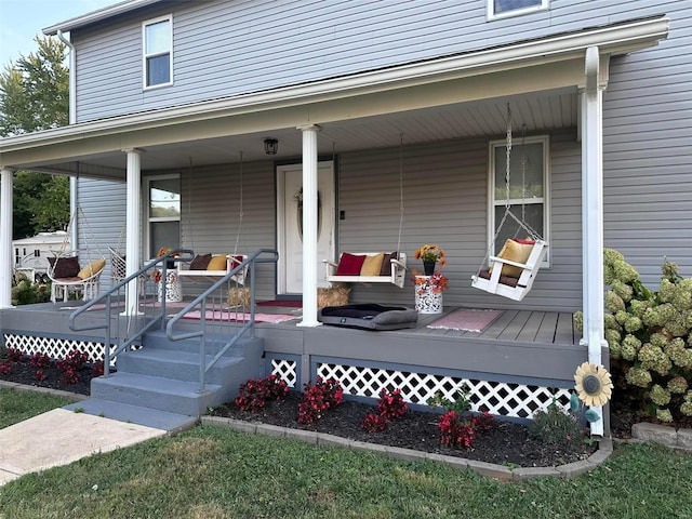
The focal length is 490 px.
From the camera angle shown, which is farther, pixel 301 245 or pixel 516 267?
pixel 301 245

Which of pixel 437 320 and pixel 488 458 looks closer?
pixel 488 458

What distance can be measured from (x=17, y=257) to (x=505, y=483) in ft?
67.2

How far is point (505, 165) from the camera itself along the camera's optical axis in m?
5.98

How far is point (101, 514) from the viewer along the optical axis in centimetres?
263

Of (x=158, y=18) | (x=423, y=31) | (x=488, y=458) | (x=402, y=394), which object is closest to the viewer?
(x=488, y=458)

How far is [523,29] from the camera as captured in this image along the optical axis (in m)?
5.88

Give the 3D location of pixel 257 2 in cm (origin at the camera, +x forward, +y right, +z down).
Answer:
(755, -135, -394)

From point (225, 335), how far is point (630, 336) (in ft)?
12.1

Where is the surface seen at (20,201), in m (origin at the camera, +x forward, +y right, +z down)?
(22.53, -14.92, -2.65)

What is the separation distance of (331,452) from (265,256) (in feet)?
14.6

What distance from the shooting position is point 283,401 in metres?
4.45

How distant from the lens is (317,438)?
3613 millimetres

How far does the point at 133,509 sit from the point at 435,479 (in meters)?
1.71

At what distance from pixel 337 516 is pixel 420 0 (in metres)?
6.18

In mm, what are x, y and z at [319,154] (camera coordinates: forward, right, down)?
(6934, -373, -1484)

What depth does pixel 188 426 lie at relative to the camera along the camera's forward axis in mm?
3914

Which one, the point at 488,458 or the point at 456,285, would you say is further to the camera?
the point at 456,285

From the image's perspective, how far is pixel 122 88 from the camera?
872cm

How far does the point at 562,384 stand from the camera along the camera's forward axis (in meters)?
3.69

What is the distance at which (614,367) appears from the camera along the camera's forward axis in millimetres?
3943

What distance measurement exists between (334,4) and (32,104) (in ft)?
77.5

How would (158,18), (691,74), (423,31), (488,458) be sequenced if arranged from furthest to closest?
1. (158,18)
2. (423,31)
3. (691,74)
4. (488,458)
